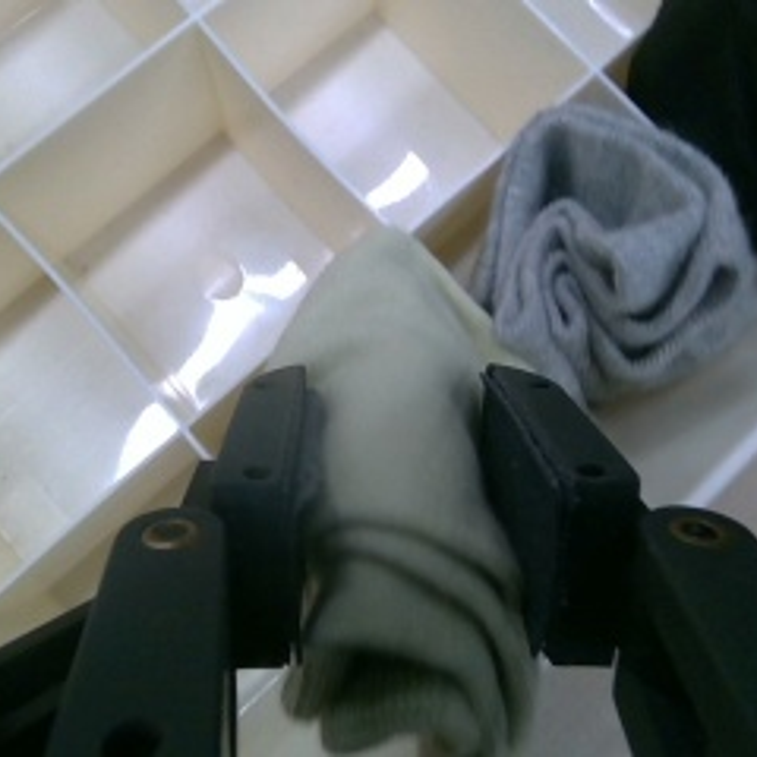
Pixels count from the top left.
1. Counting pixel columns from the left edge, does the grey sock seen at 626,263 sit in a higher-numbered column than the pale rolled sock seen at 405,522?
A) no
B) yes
B
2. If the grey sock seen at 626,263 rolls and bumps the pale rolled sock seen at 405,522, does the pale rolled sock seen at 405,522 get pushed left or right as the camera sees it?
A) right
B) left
B
